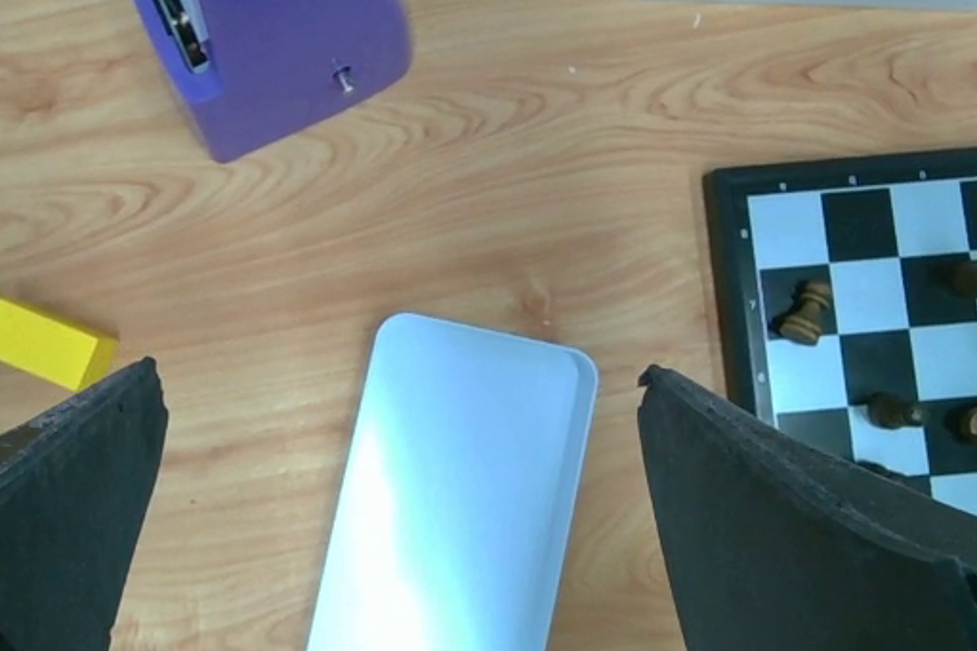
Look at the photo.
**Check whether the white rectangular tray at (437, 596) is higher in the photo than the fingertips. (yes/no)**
No.

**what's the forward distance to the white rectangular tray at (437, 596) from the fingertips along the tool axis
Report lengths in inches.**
Around 1.6in forward.

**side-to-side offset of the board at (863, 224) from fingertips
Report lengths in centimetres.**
20.2cm right, roughly.

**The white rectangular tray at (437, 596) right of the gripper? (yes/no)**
yes

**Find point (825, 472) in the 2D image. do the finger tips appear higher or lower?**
The finger tips are higher in the 2D image.

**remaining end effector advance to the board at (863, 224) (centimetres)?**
About 17.0cm.

